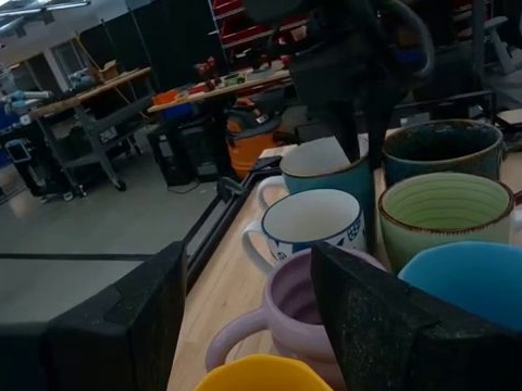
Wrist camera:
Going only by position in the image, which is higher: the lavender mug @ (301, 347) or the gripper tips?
In the image, the gripper tips appear higher than the lavender mug @ (301, 347).
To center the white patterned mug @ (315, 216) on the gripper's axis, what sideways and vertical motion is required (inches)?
Move the gripper 2.6 inches to the right and 2.3 inches down.
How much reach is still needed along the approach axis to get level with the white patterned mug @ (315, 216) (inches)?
6.9 inches along the approach axis.
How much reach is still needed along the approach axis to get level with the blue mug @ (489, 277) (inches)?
3.7 inches along the approach axis.
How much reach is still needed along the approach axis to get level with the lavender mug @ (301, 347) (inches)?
2.4 inches along the approach axis.
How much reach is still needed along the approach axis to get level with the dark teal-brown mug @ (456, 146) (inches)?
9.7 inches along the approach axis.
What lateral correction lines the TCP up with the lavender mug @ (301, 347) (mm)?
It's 34 millimeters to the right.
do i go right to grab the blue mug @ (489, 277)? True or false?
True.
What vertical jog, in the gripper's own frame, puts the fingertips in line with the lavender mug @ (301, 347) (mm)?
The gripper's vertical error to the lavender mug @ (301, 347), expressed in its own frame, is 92 millimeters down.
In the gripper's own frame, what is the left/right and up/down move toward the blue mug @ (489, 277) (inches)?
To center the blue mug @ (489, 277) on the tool axis, the gripper moves 6.2 inches to the right and 2.6 inches down.
